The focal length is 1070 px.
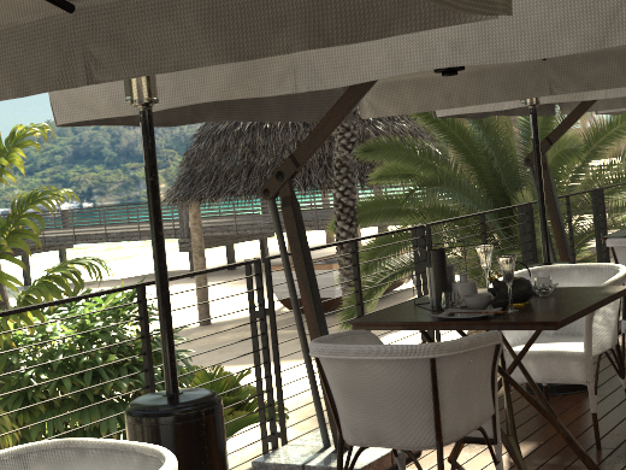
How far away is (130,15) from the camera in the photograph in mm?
2646

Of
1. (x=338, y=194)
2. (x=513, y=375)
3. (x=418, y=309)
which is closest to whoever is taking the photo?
(x=418, y=309)

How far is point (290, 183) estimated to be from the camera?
199 inches

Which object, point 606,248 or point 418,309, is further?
point 606,248

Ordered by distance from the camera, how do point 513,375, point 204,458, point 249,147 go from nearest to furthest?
point 204,458 < point 513,375 < point 249,147

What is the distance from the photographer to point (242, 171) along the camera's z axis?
2339 cm

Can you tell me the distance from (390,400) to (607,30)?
1449mm

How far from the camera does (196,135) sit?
25.5 meters

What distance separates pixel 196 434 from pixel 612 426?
8.96 ft

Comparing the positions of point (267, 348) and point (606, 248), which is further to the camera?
point (606, 248)

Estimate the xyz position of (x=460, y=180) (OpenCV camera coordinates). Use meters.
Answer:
(1.86, -0.69, 13.42)

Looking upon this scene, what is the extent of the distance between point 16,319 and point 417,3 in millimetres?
8060

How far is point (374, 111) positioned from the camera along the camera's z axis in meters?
6.14

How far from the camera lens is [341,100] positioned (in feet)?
15.9

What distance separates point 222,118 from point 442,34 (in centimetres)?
207

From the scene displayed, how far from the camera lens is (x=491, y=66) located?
572 cm

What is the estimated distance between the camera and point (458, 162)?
47.8 feet

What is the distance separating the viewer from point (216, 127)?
969 inches

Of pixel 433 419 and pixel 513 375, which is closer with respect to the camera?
pixel 433 419

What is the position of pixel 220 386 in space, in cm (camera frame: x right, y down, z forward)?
(-93, 152, 1087)

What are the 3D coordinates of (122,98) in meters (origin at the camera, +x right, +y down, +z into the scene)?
(-0.72, -0.51, 4.01)

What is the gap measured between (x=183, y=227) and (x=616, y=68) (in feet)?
112

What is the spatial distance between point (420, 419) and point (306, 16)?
69.4 inches
